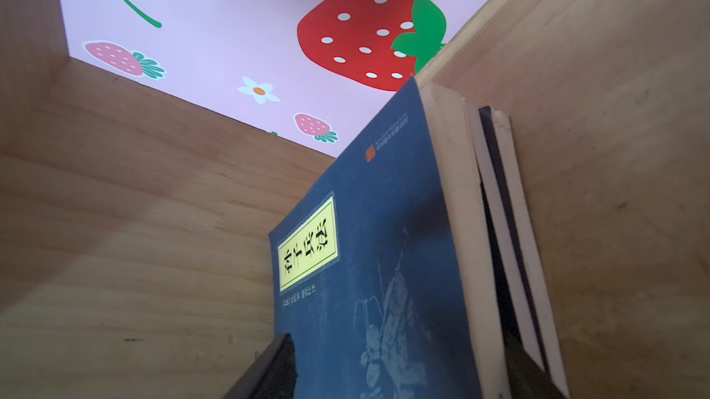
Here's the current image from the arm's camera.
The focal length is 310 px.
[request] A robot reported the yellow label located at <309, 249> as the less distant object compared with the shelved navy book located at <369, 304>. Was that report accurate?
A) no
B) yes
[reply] A
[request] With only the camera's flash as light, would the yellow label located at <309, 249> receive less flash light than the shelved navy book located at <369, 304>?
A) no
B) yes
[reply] B
